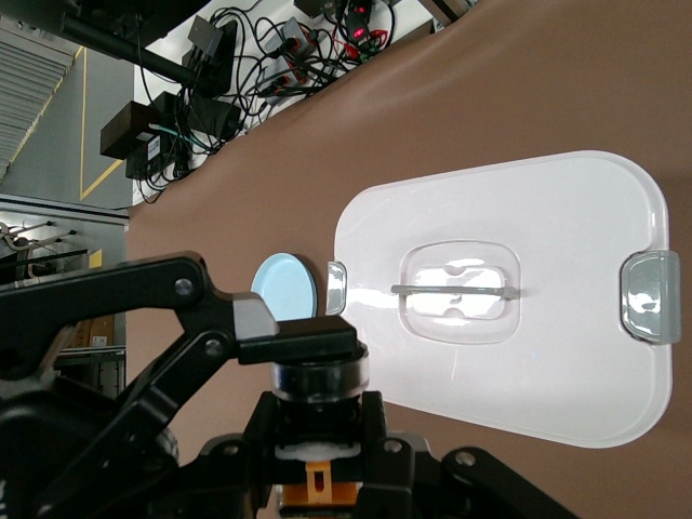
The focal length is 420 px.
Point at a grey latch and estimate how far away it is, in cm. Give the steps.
Position in the image: (652, 318)
Edge pixels: (649, 252), (652, 343)
Apparent size = sqrt((652 - 649)**2 + (343 - 252)**2) = 91 px
Real size ~ 6.5 cm
Depth = focal length * real size / apparent size = 420 * 6.5 / 91 = 30.0 cm
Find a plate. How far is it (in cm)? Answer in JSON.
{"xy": [284, 283], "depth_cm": 76.6}
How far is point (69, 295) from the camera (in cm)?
11.7
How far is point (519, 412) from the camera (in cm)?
35.3
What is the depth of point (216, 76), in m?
1.013
